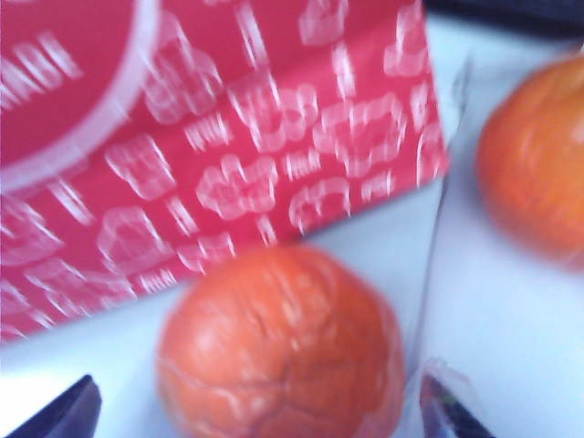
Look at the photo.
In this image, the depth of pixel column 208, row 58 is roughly 11 centimetres.
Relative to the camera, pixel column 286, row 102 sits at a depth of 13 centimetres.
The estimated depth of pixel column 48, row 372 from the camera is 19 centimetres.
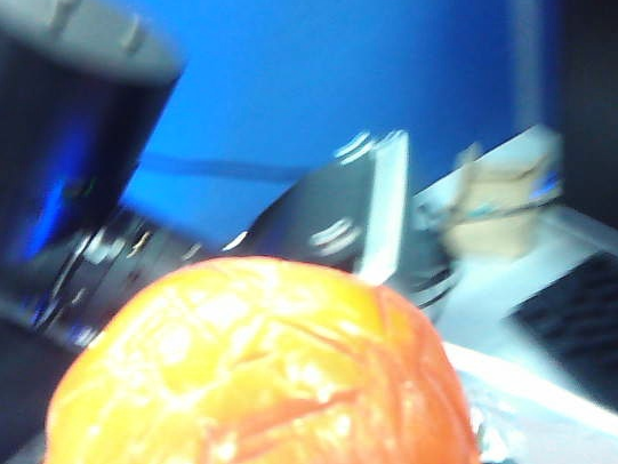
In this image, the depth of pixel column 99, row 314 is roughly 18 centimetres.
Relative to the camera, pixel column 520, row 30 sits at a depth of 63 centimetres.
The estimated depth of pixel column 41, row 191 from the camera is 16 centimetres.
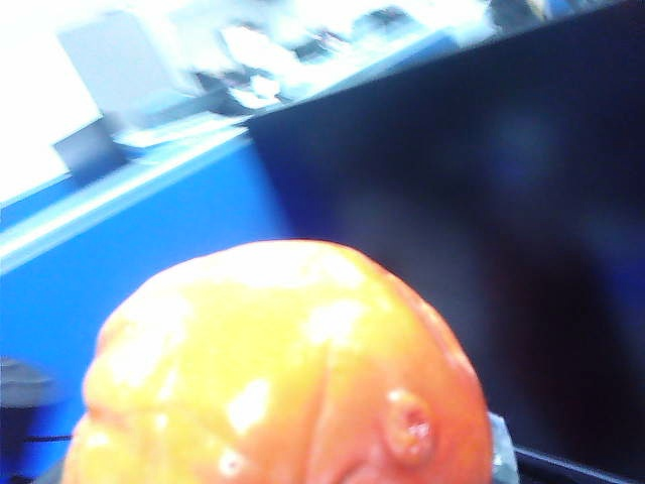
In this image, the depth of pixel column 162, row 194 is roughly 61 centimetres.
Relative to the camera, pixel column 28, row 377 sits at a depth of 27 centimetres.
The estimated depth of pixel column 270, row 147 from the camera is 40 centimetres.
